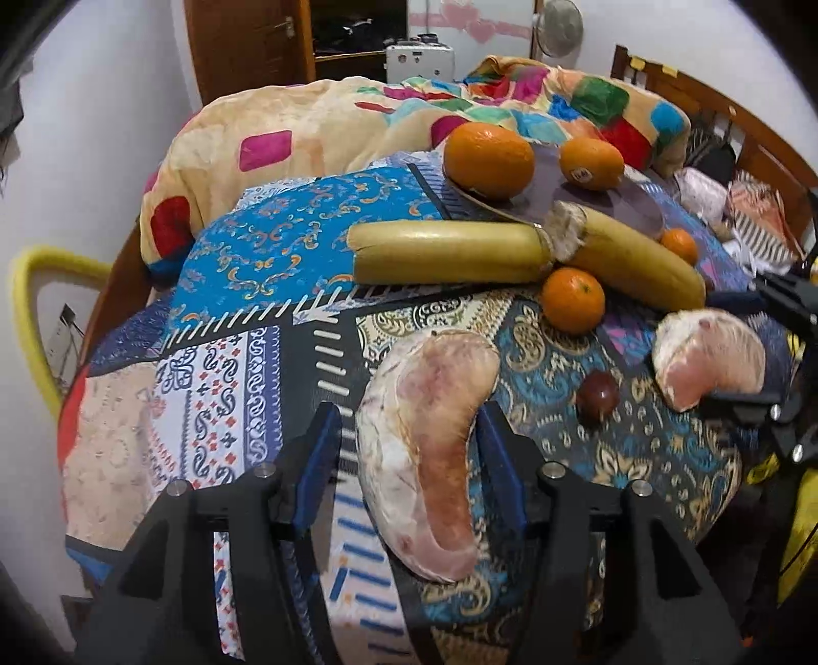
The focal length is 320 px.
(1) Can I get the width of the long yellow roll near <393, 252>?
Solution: 3.3 cm.
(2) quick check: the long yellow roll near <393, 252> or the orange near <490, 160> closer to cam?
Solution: The long yellow roll.
